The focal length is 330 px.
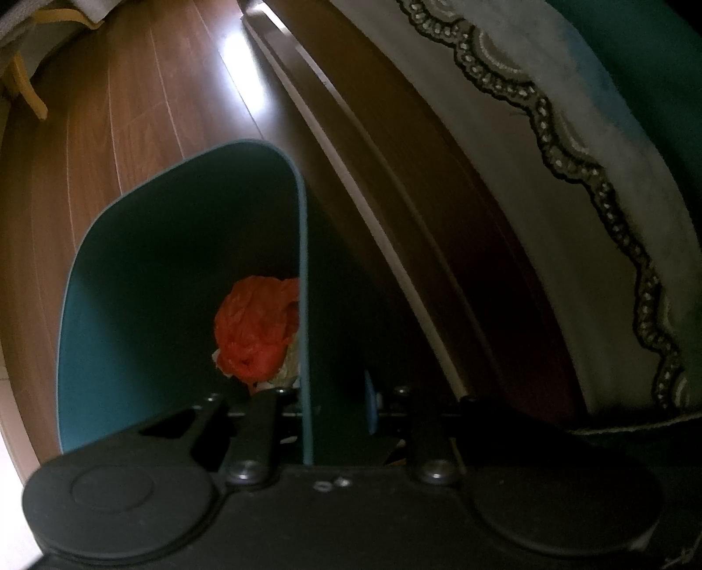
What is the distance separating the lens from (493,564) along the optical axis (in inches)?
1.26

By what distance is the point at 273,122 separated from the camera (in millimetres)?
395

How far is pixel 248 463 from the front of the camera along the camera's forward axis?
0.054 meters

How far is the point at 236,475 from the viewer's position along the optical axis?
0.164 ft

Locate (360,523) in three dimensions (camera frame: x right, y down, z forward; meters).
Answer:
(0.001, 0.035, 0.042)

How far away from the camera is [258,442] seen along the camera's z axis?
0.209ft

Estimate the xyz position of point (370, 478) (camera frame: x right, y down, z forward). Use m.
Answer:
(0.003, 0.032, 0.052)

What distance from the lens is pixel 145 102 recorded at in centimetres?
40.9

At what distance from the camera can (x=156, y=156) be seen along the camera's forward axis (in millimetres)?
390

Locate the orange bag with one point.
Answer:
(257, 329)

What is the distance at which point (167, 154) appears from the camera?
1.282 ft

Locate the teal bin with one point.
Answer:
[132, 307]
